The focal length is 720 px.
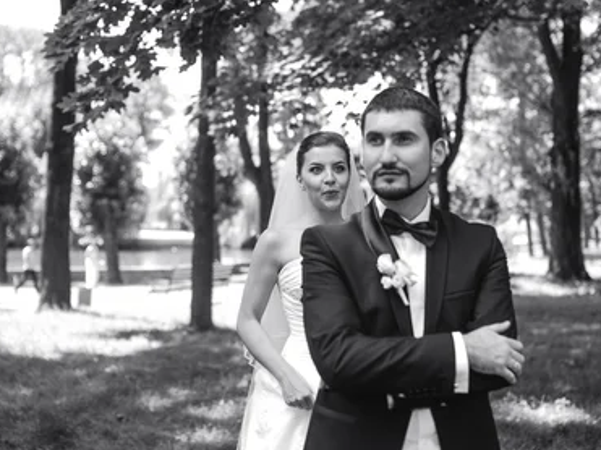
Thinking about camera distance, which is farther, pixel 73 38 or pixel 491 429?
pixel 73 38

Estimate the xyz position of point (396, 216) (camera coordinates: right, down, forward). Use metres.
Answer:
(0.33, -0.03, 2.46)

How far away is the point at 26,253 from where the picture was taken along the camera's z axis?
29.5m

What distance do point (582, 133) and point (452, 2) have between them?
67.6 feet

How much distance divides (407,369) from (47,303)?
52.9ft

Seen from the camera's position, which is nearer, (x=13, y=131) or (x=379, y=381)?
(x=379, y=381)

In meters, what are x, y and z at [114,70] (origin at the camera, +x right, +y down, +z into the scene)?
(-1.58, -1.32, 6.10)

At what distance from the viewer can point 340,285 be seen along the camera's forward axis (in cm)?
243

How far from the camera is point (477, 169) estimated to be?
40.3m

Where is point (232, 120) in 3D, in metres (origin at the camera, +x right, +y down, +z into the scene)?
(-0.95, -1.47, 10.07)

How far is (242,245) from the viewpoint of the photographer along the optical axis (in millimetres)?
63427

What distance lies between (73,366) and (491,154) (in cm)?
2817

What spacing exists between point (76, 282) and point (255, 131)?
1795 cm

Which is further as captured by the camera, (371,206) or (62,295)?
(62,295)

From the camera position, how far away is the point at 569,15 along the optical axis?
18.2 m

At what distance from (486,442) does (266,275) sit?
204 centimetres

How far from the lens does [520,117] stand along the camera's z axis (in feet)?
103

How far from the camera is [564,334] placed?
495 inches

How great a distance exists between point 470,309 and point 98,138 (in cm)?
3269

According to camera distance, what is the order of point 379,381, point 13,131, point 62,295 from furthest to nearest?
point 13,131, point 62,295, point 379,381

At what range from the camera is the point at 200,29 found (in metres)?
6.41

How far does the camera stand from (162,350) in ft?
38.7

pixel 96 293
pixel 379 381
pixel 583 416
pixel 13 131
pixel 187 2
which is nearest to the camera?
pixel 379 381
